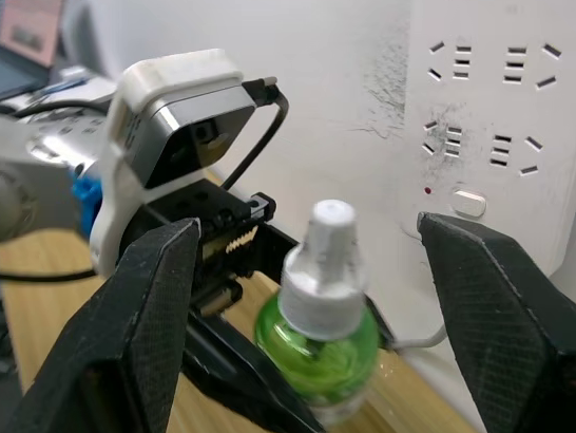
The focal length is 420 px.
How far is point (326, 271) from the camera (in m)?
0.12
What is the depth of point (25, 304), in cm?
41.5
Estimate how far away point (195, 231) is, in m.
0.11
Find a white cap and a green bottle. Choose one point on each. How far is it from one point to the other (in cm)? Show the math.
White cap: at (321, 300), depth ≈ 12.3 cm
Green bottle: at (315, 328), depth ≈ 12.8 cm
Offset in the image plane ≈ 1.1 cm
Depth offset = 12.8 - 12.3 = 0.5 cm
Straight-line distance = √(offset in the image plane² + depth offset²) = √(1.1² + 0.5²) = 1.2 cm
